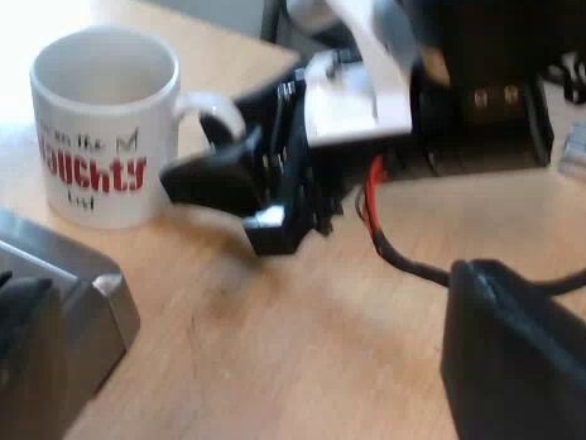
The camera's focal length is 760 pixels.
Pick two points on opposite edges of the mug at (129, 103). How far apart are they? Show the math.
Physical size ≈ 10.4 cm
Endpoints: (45, 182), (177, 60)
Size in the image = √((177 - 45)² + (182 - 60)²) = 180 px
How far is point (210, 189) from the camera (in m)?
0.389
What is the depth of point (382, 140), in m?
0.346
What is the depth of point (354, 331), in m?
0.410
